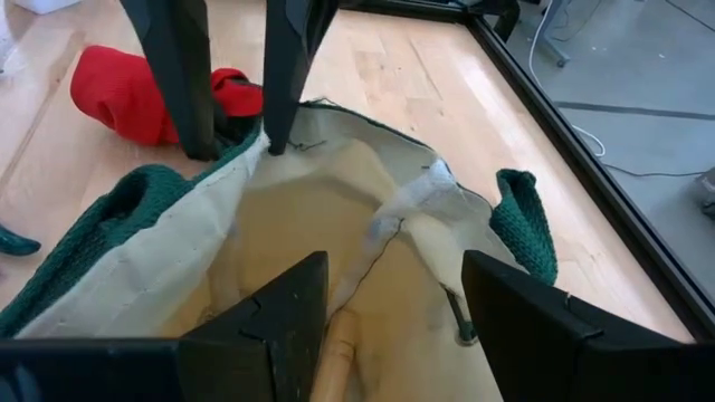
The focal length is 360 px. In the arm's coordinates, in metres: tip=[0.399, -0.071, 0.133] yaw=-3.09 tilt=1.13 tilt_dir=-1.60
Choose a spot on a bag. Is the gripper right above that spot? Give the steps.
Bag: pixel (324, 168)
Where the gripper would land: (343, 381)
Gap right in the picture ≈ -0.023 m
Gap up in the picture ≈ 0.049 m
Picture right, in the arm's axes = (cos(yaw), sin(yaw)) = (cos(-3.09), sin(-3.09)) = (-0.999, -0.052)
Picture up, in the arm's axes = (-sin(yaw), cos(yaw)) = (0.052, -0.999)
Move = gap right × picture right + gap up × picture up = -0.023 × (-0.999, -0.052) + 0.049 × (0.052, -0.999) = (0.026, -0.048) m
Goal = tip + move = (0.399, -0.071) + (0.026, -0.048) = (0.425, -0.119) m
Length of the move = √(0.026² + (-0.048)²) = 0.055 m
Lined up (within 0.02 m)? 0.055 ≥ 0.02, so no
